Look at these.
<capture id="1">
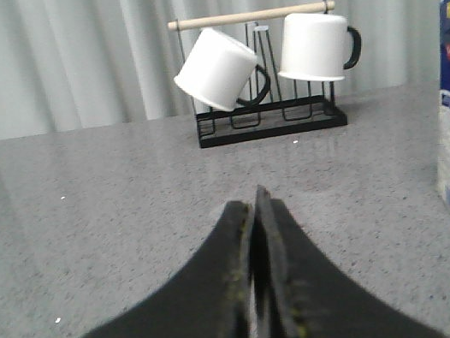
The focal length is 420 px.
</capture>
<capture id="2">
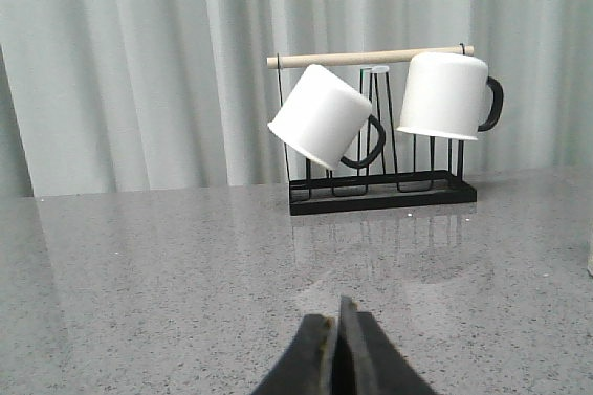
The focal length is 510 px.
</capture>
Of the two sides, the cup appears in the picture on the right.
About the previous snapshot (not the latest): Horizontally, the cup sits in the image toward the right.
